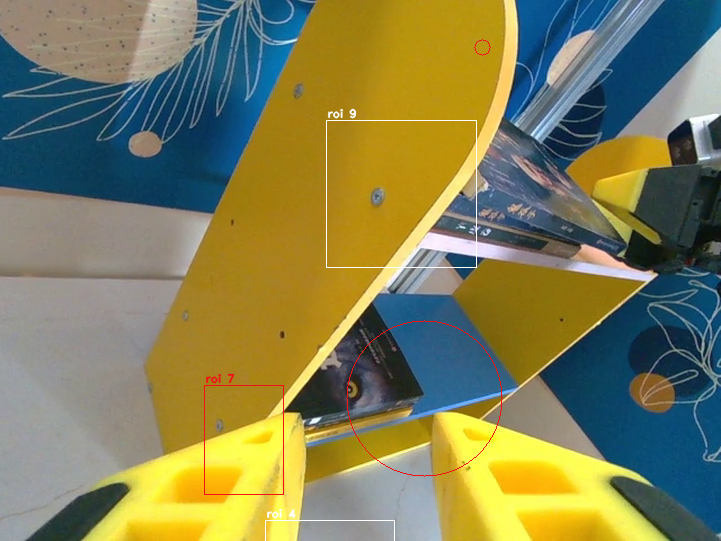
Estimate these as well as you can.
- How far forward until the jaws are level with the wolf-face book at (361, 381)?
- About 11.8 in, forward only.
